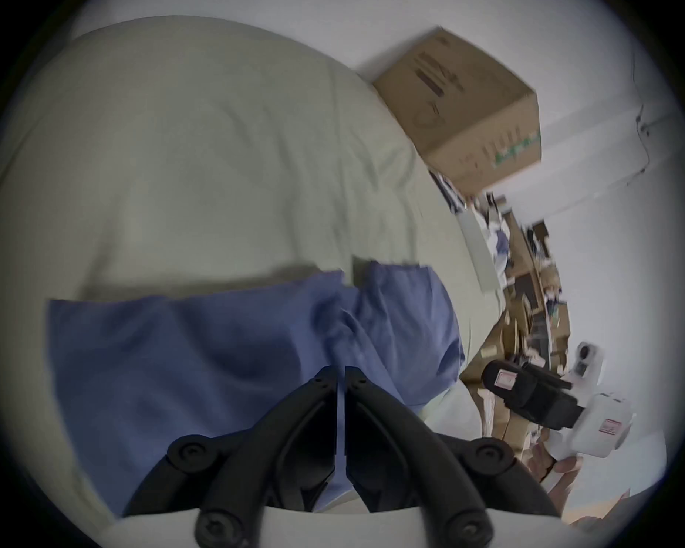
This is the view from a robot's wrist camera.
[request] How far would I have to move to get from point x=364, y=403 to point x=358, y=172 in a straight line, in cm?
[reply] It comes to 30.3 cm.
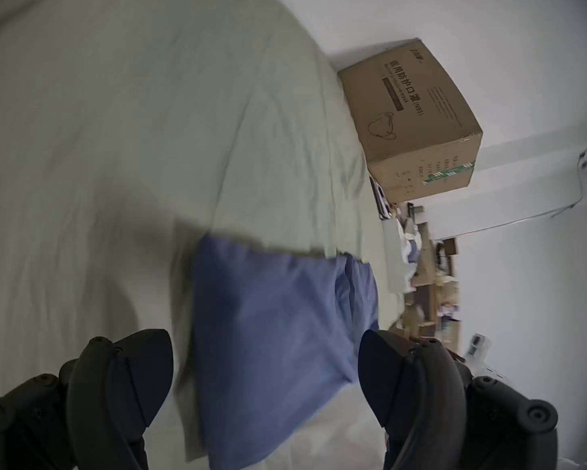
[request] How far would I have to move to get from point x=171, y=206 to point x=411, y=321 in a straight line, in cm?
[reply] It comes to 193.9 cm.
